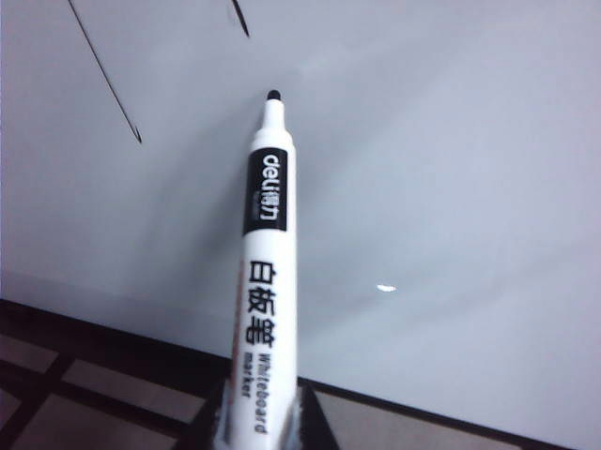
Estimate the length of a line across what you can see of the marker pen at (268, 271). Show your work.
Real size ~ 1.4 cm
Edges: (240, 269), (296, 273)
Size in pixels = sqrt((296 - 240)**2 + (273 - 269)**2) = 56 px
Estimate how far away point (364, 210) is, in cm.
17.9
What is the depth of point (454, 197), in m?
0.158
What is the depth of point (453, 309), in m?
0.210
